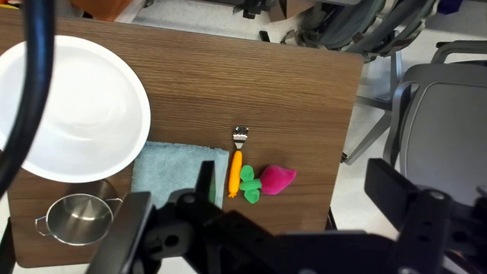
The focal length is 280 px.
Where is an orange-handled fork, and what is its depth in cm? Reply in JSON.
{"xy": [236, 168], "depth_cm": 53.2}
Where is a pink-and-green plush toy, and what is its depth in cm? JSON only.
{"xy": [276, 180], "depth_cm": 52.8}
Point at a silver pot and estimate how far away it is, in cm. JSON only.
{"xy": [80, 218], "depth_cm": 49.5}
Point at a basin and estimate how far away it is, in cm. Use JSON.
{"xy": [88, 102], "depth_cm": 43.9}
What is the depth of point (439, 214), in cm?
9.9
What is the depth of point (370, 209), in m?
1.609
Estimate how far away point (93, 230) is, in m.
0.493
